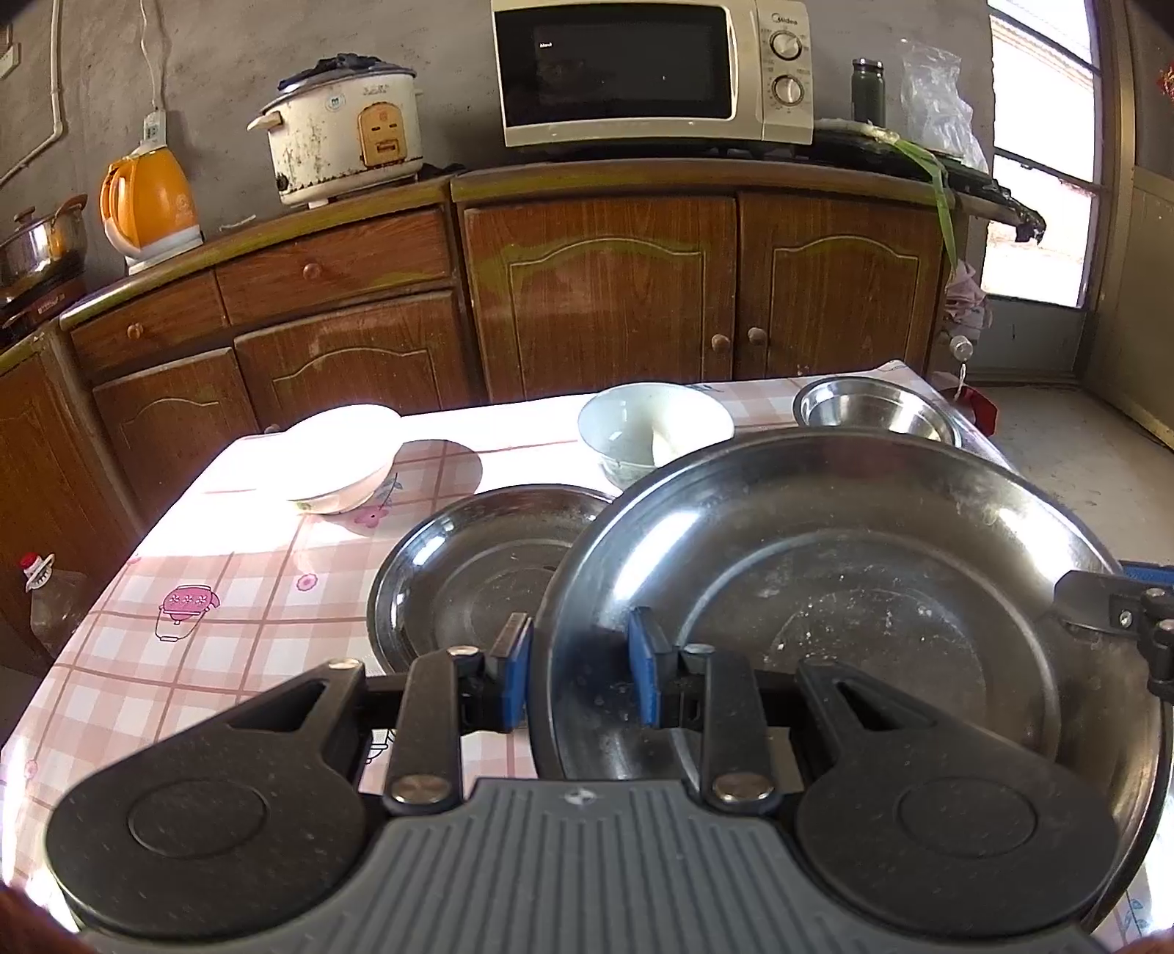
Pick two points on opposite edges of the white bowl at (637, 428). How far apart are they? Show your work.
Actual size ≈ 11.2 cm
Edges: (593, 449), (707, 394)
Size in pixels = √((707 - 593)² + (449 - 394)²) = 127 px
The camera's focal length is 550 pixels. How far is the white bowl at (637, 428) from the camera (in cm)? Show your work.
Depth = focal length × actual size / size in pixels = 550 × 11.2 / 127 = 48.5 cm
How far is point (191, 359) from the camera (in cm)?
69.0
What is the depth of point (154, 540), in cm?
44.2
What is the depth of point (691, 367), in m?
0.785
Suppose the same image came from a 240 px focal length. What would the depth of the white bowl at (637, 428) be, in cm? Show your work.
Depth = focal length × actual size / size in pixels = 240 × 11.2 / 127 = 21.2 cm
